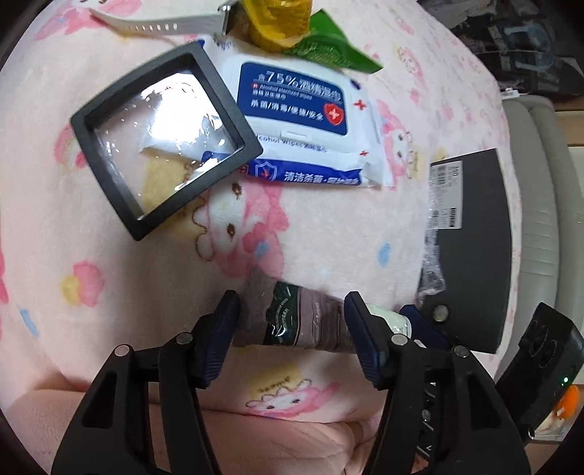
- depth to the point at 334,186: 0.147 metres
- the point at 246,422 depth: 0.133 metres
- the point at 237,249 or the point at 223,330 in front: The point at 223,330
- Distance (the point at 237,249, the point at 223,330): 0.045 metres
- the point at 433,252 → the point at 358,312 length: 0.178 metres
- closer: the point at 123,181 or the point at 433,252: The point at 123,181
